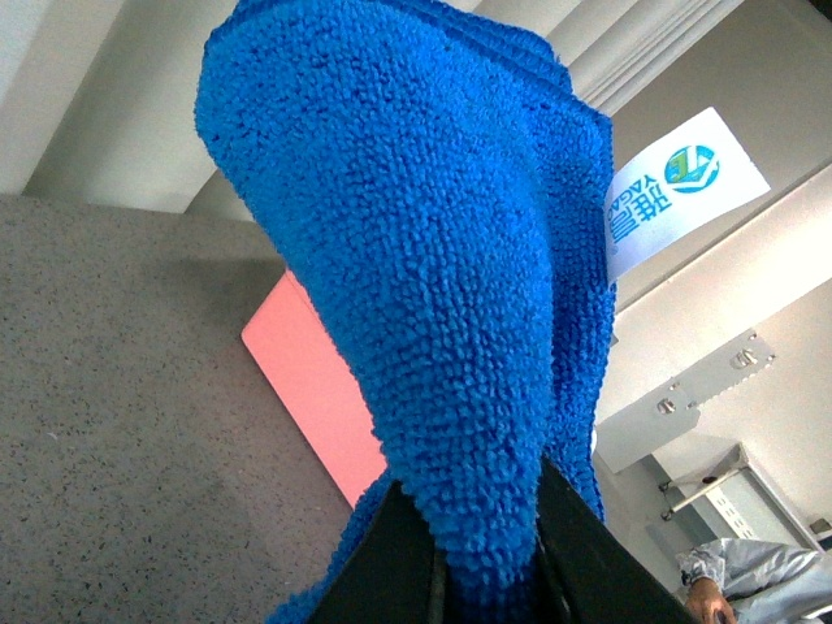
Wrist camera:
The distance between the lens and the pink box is 462 mm.
